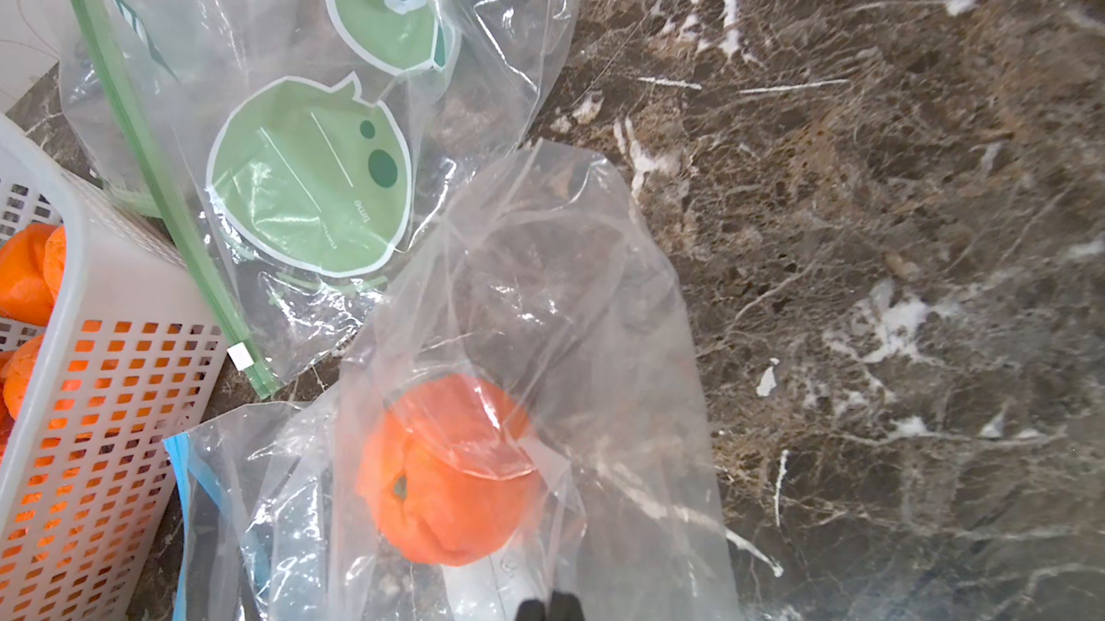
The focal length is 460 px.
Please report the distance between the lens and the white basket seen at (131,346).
Roughly 24.8 cm from the viewpoint.
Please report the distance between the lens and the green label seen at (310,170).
Roughly 23.5 cm from the viewpoint.
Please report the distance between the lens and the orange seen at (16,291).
Roughly 31.9 cm from the viewpoint.
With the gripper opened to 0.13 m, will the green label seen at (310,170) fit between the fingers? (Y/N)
Y
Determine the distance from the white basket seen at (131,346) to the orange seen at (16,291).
roughly 16.5 cm
